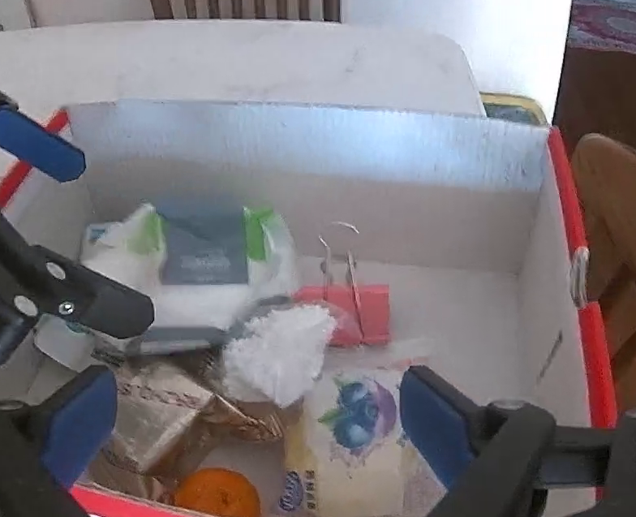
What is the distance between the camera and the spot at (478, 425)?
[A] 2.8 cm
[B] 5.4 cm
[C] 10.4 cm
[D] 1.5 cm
[C]
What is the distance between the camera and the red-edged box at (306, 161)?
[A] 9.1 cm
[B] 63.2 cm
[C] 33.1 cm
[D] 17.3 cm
[C]
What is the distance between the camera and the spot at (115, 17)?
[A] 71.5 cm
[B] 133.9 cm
[B]
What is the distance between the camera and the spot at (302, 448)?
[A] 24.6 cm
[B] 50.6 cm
[A]
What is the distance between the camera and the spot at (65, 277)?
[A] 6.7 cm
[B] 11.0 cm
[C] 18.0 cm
[C]
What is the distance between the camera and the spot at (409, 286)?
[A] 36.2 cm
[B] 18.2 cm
[A]
